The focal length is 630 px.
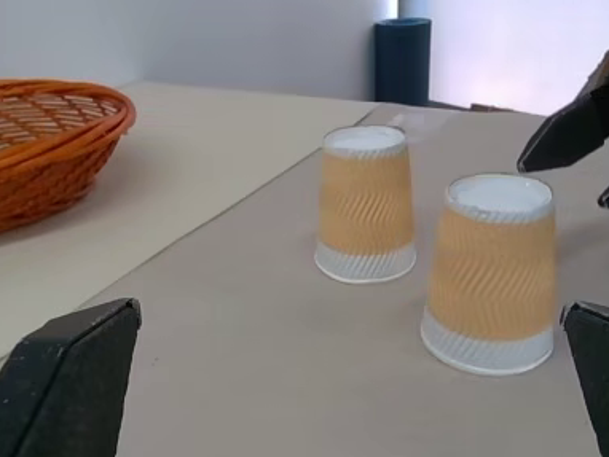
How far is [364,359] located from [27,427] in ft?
0.908

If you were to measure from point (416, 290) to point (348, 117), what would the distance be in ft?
1.237

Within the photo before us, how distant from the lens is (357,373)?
317 millimetres

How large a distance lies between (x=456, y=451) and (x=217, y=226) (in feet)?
0.895

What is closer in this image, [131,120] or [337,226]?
[337,226]

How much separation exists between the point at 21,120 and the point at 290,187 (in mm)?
301

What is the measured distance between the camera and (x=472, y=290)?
30.5 centimetres

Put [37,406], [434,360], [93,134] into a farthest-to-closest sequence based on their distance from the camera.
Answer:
[93,134] → [434,360] → [37,406]

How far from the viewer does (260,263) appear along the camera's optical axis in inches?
16.92

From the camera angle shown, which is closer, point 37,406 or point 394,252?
point 37,406

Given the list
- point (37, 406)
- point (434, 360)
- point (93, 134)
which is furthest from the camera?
point (93, 134)

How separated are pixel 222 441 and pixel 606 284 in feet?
0.806

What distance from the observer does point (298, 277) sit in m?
0.409

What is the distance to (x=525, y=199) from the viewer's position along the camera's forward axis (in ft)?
0.966

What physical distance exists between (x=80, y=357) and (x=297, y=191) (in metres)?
0.465

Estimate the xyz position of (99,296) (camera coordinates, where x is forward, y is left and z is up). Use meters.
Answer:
(0.397, 0.130, -0.044)

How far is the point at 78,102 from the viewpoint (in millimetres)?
640

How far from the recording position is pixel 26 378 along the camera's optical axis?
2.70 inches

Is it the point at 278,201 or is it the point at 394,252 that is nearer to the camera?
the point at 394,252

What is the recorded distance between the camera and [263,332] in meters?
0.356

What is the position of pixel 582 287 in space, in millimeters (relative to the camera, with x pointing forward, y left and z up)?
(375, -166, -35)

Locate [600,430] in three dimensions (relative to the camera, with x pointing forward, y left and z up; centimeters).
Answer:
(9.0, -4.3, -3.0)

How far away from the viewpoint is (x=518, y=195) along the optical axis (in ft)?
0.983
